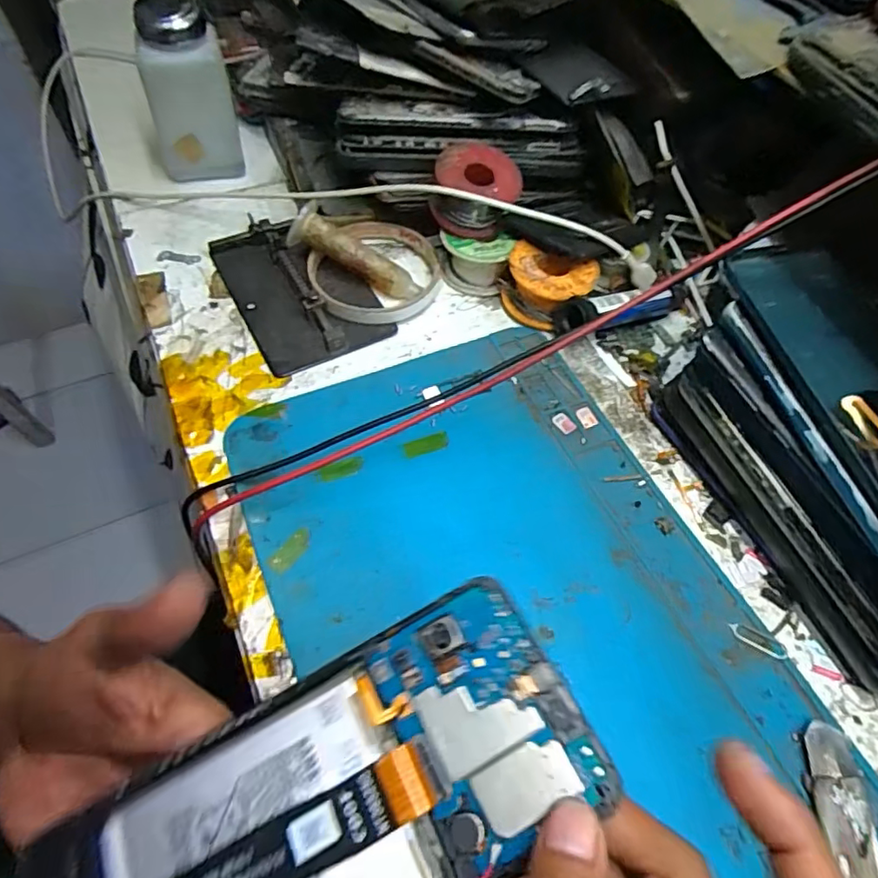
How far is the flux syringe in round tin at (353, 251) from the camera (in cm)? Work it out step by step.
Edge pixels: (297, 216), (410, 300)
Physical size ≈ 8.8 cm
Size in pixels = √((410 - 297)² + (300 - 216)²) = 141 px
Focal length ≈ 570 px
Distance = focal length × physical size / size in pixels = 570 × 8.8 / 141 = 35.6 cm
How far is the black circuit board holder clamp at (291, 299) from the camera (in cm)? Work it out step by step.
Edge pixels: (262, 219), (338, 357)
Physical size ≈ 9.8 cm
Size in pixels = √((338 - 262)² + (357 - 219)²) = 158 px
Distance = focal length × physical size / size in pixels = 570 × 9.8 / 158 = 35.4 cm
